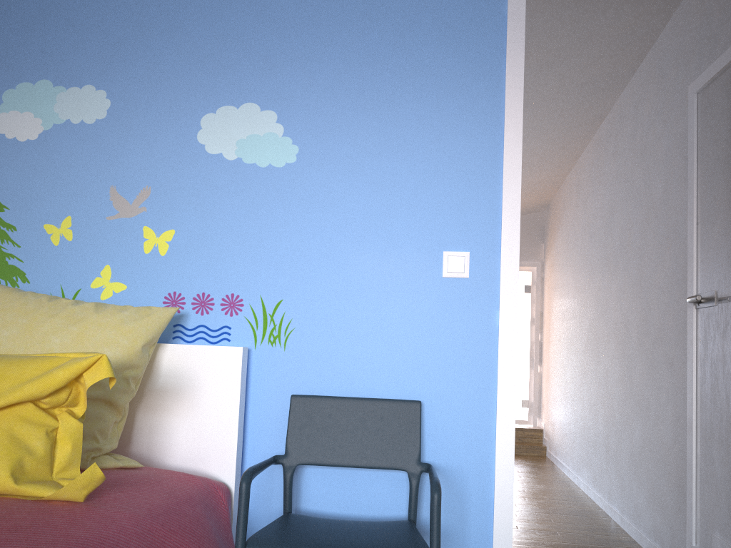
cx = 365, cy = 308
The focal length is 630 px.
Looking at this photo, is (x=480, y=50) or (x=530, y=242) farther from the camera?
(x=530, y=242)

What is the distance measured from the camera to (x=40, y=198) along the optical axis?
2.13 m

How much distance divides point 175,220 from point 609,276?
12.3 ft

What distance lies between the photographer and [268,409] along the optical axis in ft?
6.46

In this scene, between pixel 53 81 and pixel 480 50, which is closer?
pixel 480 50

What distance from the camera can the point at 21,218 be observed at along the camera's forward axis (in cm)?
213

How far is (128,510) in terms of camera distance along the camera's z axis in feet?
4.58

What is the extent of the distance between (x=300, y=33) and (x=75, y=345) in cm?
120

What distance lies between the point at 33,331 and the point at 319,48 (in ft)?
4.00

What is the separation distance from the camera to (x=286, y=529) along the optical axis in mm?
1642

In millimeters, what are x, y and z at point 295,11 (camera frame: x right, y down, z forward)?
(-230, -974, 2067)

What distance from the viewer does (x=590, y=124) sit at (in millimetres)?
5249

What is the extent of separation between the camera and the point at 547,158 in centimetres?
600

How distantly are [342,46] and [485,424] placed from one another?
4.18 ft

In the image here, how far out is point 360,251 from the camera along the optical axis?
197 cm

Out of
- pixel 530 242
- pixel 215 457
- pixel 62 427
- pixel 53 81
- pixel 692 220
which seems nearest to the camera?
pixel 62 427

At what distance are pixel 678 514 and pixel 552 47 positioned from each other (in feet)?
8.90

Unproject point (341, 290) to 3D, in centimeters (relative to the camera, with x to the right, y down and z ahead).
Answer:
(-7, -6, 197)

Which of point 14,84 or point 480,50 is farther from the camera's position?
point 14,84

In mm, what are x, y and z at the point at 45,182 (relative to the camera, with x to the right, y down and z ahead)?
(-1079, -426, 2131)

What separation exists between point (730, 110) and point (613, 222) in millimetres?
2361

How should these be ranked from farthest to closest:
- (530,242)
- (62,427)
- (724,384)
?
(530,242), (724,384), (62,427)

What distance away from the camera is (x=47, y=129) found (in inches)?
84.5
